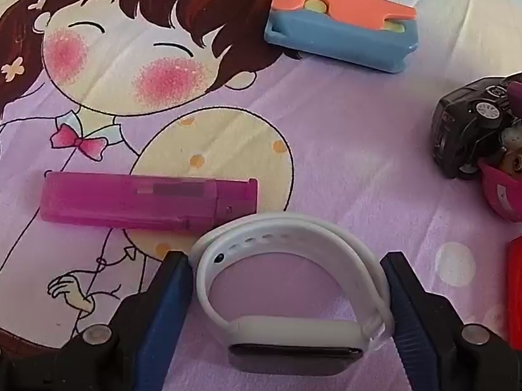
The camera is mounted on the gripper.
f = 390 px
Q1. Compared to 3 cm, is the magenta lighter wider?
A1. no

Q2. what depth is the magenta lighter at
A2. 12.7 cm

